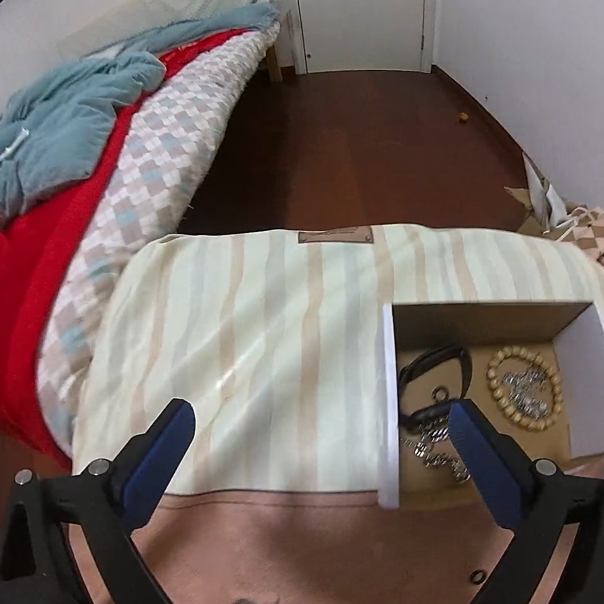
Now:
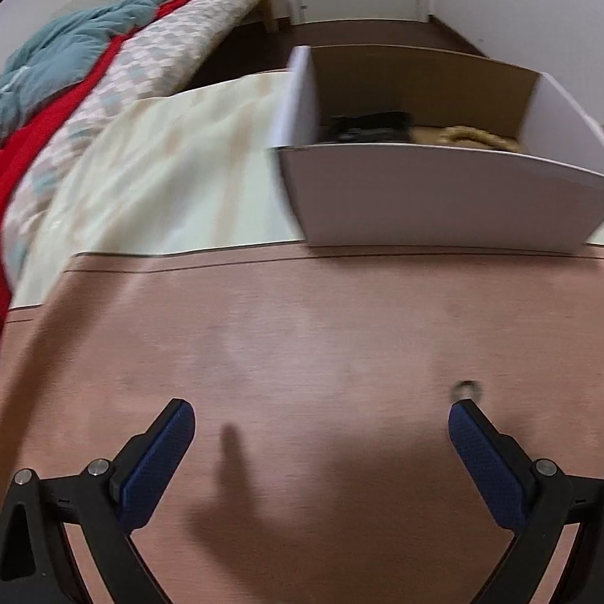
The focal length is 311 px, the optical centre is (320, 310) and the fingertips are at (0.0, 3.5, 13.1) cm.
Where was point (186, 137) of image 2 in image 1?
[241, 341]
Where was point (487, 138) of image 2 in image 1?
[528, 356]
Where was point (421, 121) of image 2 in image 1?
[476, 341]
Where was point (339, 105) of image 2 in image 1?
[406, 340]
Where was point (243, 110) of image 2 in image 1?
[304, 321]
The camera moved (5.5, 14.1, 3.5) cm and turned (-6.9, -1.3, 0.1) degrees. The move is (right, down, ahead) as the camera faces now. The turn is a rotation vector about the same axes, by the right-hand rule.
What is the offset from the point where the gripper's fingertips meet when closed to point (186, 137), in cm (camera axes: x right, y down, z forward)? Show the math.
Match in image 1: (241, 341)
Lens distortion: too large to triangulate
Depth ≈ 21.4 cm
Right of the camera ≈ -11.3 cm
Down from the camera ≈ -14.6 cm
From the fingertips = (right, down, depth) − fingertips = (-11.3, -14.6, 21.4) − (0.0, 3.5, 13.1) = (-11.3, -18.1, 8.3) cm
Between the fingers? no
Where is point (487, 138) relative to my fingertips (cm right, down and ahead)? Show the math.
Match in image 1: (528, 356)
Lens distortion: too large to triangulate
Depth ≈ 18.3 cm
Right of the camera ≈ 12.6 cm
Down from the camera ≈ -13.0 cm
From the fingertips = (right, down, depth) − fingertips = (12.6, -13.0, 18.3) − (0.0, 3.5, 13.1) = (12.6, -16.5, 5.2) cm
Between the fingers? no
